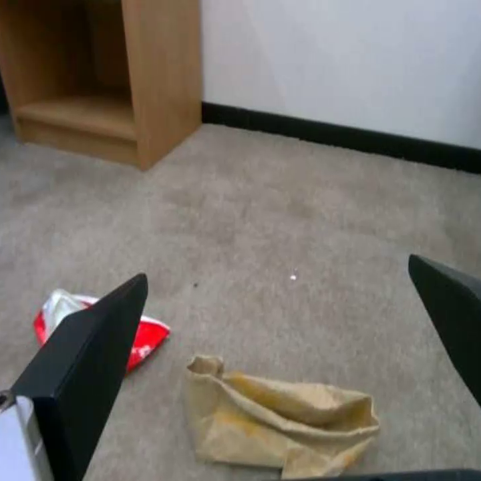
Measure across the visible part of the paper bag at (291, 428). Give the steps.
Physical size ≈ 17.5 cm
Edge pixels: (185, 402), (368, 447)
Apparent size = √((368 - 185)² + (447 - 402)²) = 188 px
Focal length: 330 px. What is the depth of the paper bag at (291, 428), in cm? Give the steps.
Depth = focal length × physical size / apparent size = 330 × 17.5 / 188 = 30.7 cm
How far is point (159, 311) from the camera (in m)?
0.464
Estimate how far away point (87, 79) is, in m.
1.041
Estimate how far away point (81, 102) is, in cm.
90.0
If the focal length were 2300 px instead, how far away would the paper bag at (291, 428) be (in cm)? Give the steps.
Depth = focal length × physical size / apparent size = 2300 × 17.5 / 188 = 214.1 cm
